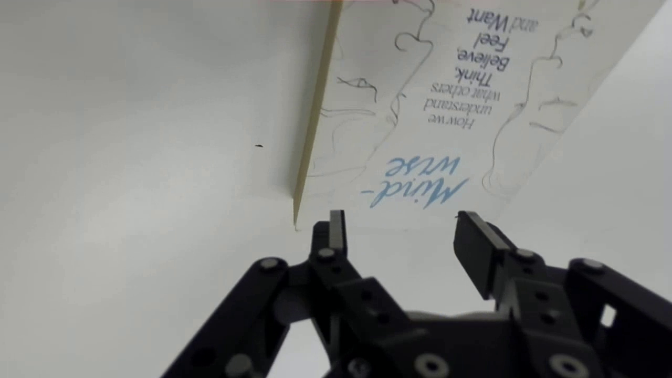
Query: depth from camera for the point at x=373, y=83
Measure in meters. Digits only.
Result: 0.181
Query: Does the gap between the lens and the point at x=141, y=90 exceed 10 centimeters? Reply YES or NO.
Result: YES.
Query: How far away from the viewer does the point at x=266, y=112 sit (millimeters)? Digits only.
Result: 211
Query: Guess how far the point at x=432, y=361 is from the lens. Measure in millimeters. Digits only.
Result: 71
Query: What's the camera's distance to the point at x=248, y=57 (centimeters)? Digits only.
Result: 18.7
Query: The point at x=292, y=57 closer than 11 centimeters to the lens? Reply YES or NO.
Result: NO.
